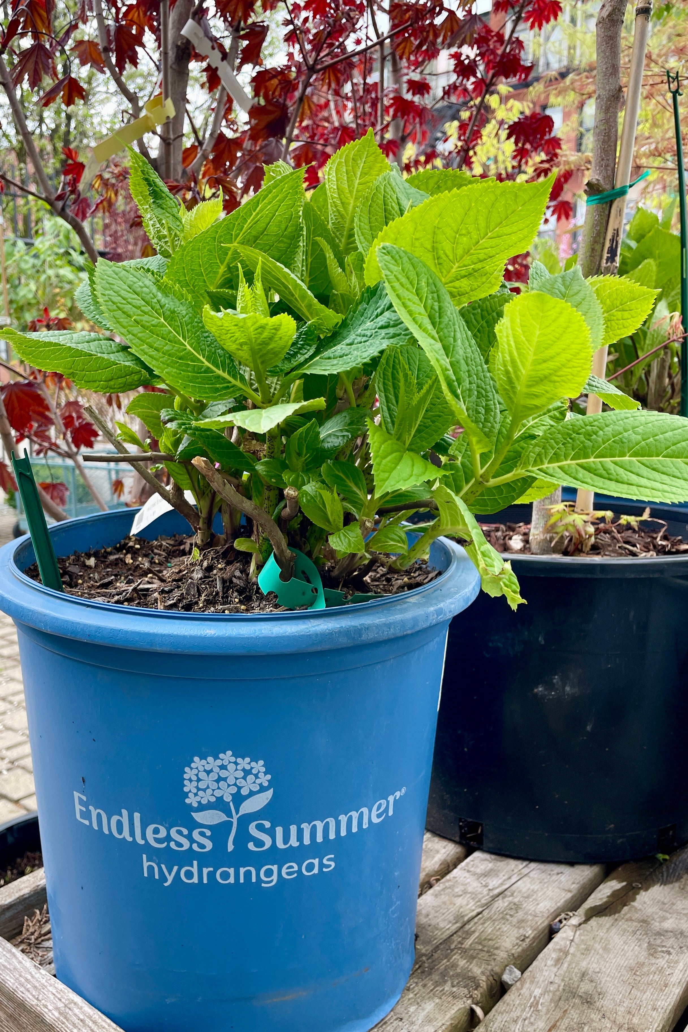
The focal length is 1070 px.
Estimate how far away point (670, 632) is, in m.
0.83
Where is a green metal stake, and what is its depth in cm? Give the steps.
Pixel: (37, 524)
Edges: (13, 452), (55, 590)
Size in pixels = √((55 - 13)² + (590 - 452)²) = 144 px
Real size ≈ 8.9 cm
Depth = focal length · real size / size in pixels = 1070 · 8.9 / 144 = 66.1 cm
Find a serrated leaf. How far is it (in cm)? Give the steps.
Pixel: (444, 340)
Edges: (388, 243), (493, 440)
Size in pixels = √((493 - 388)² + (440 - 243)²) = 223 px
Real size ≈ 11.6 cm
Depth = focal length · real size / size in pixels = 1070 · 11.6 / 223 = 55.7 cm
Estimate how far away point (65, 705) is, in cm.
62.3
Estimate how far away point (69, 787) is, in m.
0.63
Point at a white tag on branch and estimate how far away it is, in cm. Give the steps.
Pixel: (217, 63)
Edges: (187, 22), (248, 107)
Size in pixels = √((248 - 187)² + (107 - 22)²) = 105 px
Real size ≈ 9.1 cm
Depth = focal length · real size / size in pixels = 1070 · 9.1 / 105 = 92.7 cm
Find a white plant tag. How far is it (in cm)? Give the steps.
Pixel: (154, 511)
Edges: (129, 532), (190, 491)
Size in pixels = √((190 - 129)² + (532 - 491)²) = 73 px
Real size ≈ 5.1 cm
Depth = focal length · real size / size in pixels = 1070 · 5.1 / 73 = 74.8 cm
